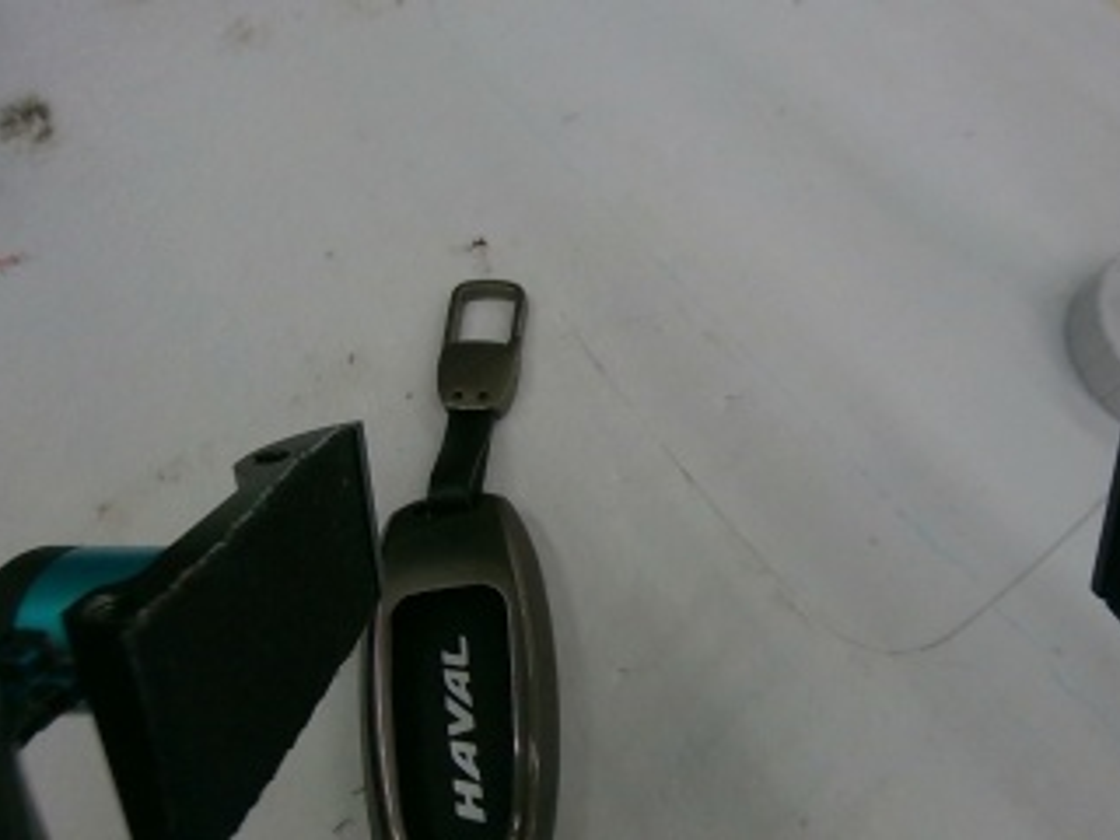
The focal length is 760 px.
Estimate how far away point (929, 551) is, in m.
0.19
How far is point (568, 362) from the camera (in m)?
0.21
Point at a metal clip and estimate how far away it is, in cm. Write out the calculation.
Pixel: (477, 365)
Endpoints: (445, 340), (518, 350)
Size in pixels = √((518 - 445)² + (350 - 340)²) = 74 px
Real size ≈ 2.0 cm
Distance from the camera = focal length × real size / size in pixels = 760 × 2.0 / 74 = 20.5 cm
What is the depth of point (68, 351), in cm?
20.6
